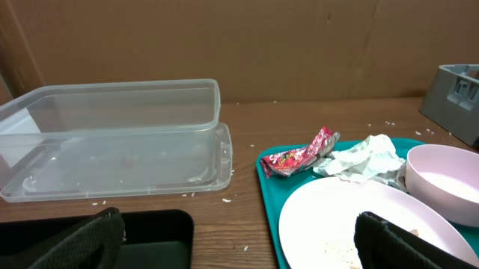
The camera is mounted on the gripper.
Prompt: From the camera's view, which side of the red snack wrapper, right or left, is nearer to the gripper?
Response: left

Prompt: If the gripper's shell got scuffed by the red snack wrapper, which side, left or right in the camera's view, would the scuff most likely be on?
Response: right

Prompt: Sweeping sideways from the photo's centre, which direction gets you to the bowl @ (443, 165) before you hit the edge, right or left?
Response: right

